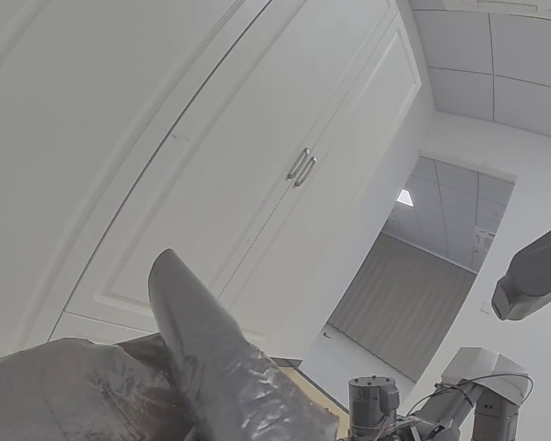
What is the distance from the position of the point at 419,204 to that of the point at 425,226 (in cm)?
77.9

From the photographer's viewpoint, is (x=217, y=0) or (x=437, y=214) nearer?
(x=217, y=0)

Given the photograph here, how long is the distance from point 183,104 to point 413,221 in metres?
5.658

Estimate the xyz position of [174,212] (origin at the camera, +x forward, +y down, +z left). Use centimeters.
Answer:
(66.2, -1.9, 22.6)

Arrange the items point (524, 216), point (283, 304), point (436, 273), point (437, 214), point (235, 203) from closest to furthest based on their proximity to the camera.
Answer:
point (235, 203), point (283, 304), point (524, 216), point (437, 214), point (436, 273)

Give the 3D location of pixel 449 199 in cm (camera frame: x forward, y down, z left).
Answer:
(414.7, -30.9, -254.4)

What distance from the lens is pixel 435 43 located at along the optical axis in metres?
2.140

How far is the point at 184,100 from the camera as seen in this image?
58.4 cm

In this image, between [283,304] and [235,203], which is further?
[283,304]

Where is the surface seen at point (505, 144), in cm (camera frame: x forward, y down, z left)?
(236.1, -68.8, -207.4)

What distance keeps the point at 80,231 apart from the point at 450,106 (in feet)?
10.576

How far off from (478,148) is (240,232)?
266.6 cm

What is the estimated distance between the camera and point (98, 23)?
1.364 feet

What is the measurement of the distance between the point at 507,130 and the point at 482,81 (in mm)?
559

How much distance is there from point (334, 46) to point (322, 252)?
71.4cm

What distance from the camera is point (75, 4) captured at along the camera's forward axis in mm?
376

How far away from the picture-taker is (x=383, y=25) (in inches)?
37.16

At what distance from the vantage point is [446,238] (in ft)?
17.212

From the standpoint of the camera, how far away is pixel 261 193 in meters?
0.830

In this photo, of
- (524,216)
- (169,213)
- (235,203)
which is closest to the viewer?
(169,213)

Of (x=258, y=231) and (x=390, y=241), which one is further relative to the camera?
(x=390, y=241)

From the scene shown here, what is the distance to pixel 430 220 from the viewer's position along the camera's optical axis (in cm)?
506.8

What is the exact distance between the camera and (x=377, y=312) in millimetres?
5974
